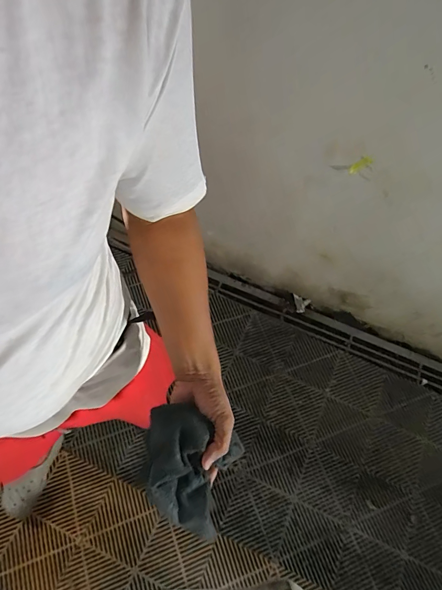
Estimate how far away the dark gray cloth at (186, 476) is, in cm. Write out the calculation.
Endpoints: (194, 404), (194, 535)
Actual size ≈ 17.0 cm
Apparent size = 535 - 404 = 131 px
Focal length ≈ 360 px
Depth = focal length * actual size / apparent size = 360 * 17.0 / 131 = 46.7 cm
